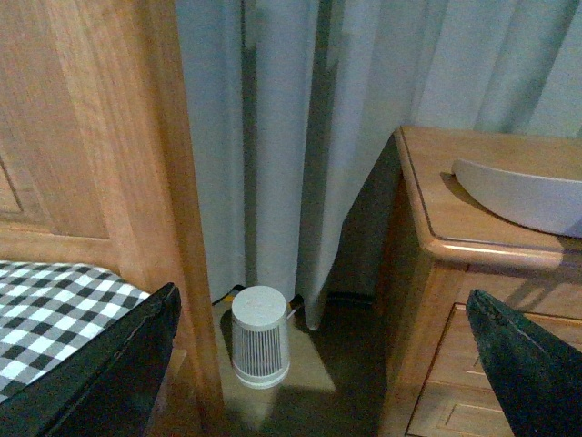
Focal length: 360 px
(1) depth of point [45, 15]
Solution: 0.235 m.
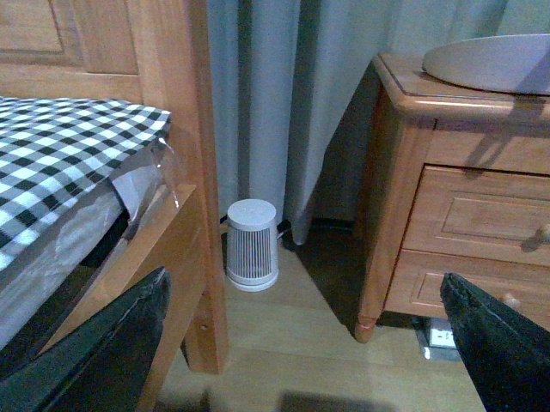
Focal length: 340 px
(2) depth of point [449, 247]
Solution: 0.512 m.
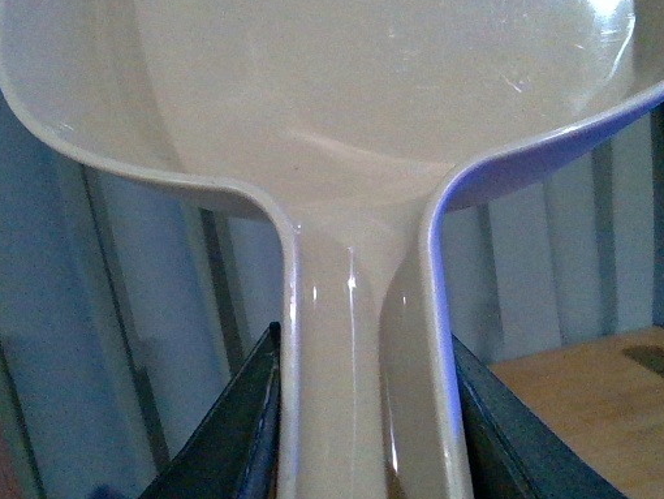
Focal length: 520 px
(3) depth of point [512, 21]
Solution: 0.171 m.
